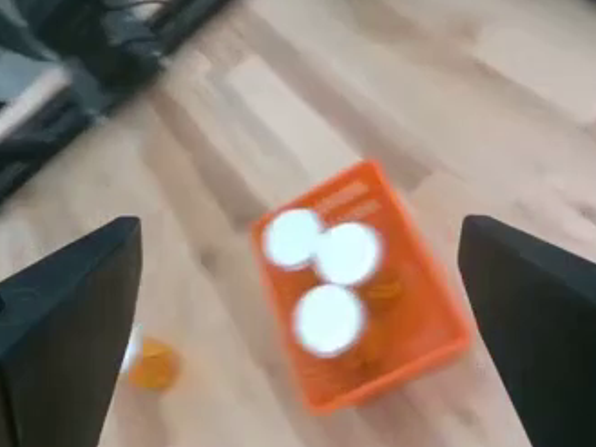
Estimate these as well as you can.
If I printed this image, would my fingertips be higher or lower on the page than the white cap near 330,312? higher
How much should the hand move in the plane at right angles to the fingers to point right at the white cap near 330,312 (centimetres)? right: 4.4 centimeters, down: 18.5 centimeters
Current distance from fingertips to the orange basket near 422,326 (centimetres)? roughly 34.2 centimeters
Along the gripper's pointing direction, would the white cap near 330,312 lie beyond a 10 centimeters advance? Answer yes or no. yes
